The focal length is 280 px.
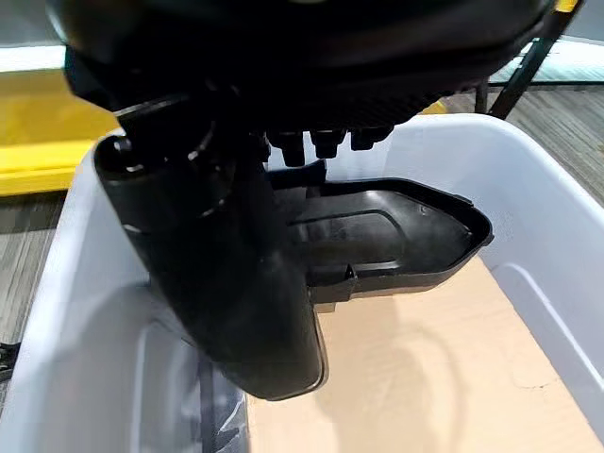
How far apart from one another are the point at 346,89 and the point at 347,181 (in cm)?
23.7

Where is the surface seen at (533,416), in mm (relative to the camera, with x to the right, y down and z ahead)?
(159, 125, 192)

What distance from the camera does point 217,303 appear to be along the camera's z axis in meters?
0.069

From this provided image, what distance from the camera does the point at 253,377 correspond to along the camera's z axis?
0.091 meters

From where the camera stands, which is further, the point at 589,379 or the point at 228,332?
the point at 589,379

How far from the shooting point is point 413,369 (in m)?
0.211

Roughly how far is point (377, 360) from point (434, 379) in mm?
42

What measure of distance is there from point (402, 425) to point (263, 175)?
19.8cm

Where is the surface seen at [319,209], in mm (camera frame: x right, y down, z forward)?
(17, -23, 266)

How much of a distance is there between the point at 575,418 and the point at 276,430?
0.204 metres

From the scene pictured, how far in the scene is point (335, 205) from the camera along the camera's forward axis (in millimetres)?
271

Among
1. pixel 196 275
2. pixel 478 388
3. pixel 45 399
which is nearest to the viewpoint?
pixel 196 275

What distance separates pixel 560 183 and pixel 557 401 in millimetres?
168

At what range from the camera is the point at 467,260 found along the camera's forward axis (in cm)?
23.8

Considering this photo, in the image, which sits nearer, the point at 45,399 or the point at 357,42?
the point at 357,42

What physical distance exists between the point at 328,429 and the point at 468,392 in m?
0.104

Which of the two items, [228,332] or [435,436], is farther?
[435,436]

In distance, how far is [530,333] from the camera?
22.6 centimetres

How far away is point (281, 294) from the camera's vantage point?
76mm

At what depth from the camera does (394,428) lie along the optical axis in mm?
185

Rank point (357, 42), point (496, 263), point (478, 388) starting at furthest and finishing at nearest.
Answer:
point (496, 263), point (478, 388), point (357, 42)

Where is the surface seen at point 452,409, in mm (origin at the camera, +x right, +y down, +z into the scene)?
(104, 120, 195)

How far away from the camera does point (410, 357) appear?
0.713 feet
